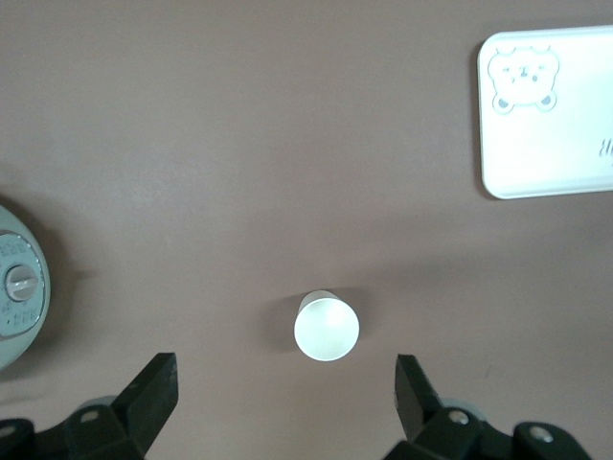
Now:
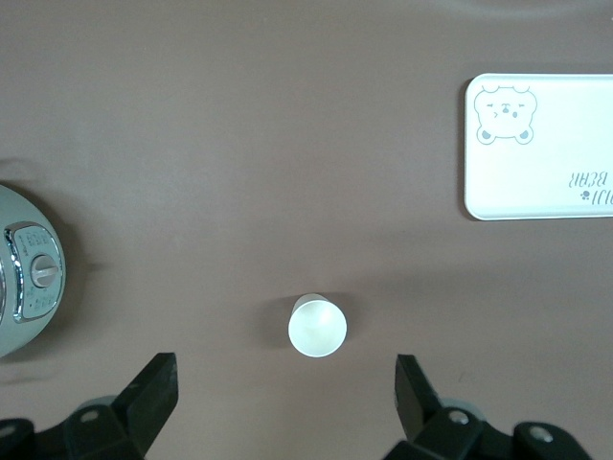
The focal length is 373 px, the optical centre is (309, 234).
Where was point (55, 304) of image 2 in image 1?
[38, 318]
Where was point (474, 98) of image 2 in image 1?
[488, 63]
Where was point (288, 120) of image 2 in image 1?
[282, 100]
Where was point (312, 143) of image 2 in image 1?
[310, 124]
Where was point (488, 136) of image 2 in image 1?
[506, 105]
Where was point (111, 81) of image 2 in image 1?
[84, 70]
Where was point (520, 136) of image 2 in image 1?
[542, 102]
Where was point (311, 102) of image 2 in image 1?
[306, 78]
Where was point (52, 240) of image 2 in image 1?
[29, 248]
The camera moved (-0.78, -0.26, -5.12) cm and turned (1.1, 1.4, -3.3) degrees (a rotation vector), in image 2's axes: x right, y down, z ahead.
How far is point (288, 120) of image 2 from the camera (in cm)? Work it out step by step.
Match in image 1: (282, 100)
Lens distortion: small
With the camera's turn undone = (282, 100) rotated by (-1.1, -1.4, 3.3) degrees = (281, 106)
Parallax in y = 106 - 120 = -14 px
Pixels from centre = 106 - 234 = -128 px
Depth = (focal length * move down - pixels from centre * move ahead) / parallax = (373 * (-0.26) - (-128) * (-5.12)) / (-14) = (-96.98 - 655.36) / (-14) = -752.34 / (-14) = 53.7 cm
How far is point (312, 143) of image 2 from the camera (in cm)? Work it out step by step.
Match in image 1: (310, 124)
Lens distortion: small
With the camera's turn undone = (310, 124) rotated by (-1.1, -1.4, 3.3) degrees = (307, 132)
Parallax in y = 132 - 143 = -11 px
Pixels from centre = 132 - 234 = -102 px
Depth = (focal length * move down - pixels from centre * move ahead) / parallax = (373 * (-0.26) - (-102) * (-5.12)) / (-11) = (-96.98 - 522.24) / (-11) = -619.22 / (-11) = 56.3 cm
